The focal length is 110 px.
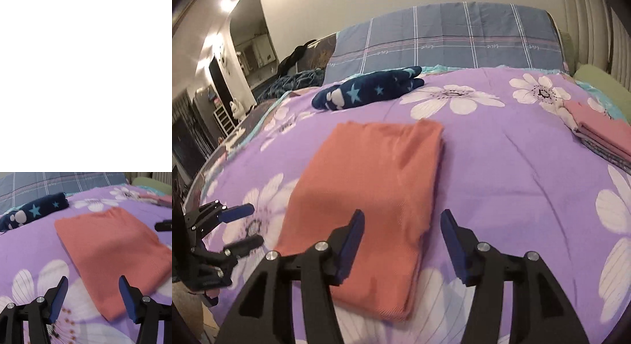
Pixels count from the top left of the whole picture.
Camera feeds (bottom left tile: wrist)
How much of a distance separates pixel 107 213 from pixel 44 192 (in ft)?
2.501

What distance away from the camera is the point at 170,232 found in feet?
0.793

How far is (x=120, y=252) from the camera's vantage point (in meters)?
0.196

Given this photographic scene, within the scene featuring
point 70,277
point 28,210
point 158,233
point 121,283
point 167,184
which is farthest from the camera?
point 167,184

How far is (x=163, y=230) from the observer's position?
15.9 centimetres

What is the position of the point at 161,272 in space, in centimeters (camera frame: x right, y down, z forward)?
(13.1, 2.9, 16.0)

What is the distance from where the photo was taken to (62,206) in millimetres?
419

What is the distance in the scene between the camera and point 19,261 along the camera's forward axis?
0.236 meters

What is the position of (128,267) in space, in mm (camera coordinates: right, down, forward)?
(74, 18, 180)

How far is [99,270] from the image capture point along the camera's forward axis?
6.99 inches

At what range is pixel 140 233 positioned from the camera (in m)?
0.221

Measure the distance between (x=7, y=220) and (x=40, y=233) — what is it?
0.264 meters

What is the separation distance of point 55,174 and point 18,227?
72.1 centimetres

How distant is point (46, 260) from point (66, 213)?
218 mm

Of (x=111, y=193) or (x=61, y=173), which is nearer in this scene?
(x=111, y=193)

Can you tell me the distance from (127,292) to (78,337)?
0.326 ft

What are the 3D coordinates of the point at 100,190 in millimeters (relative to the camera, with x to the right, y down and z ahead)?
(97, -465, 654)

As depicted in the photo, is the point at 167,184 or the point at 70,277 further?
the point at 167,184

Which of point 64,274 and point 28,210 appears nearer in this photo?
point 64,274

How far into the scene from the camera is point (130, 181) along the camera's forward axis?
107.1 centimetres

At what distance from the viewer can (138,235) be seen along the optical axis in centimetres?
21.7

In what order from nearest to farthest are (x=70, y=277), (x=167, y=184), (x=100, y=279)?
(x=100, y=279) → (x=70, y=277) → (x=167, y=184)

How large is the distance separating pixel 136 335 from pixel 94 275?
11.4 cm
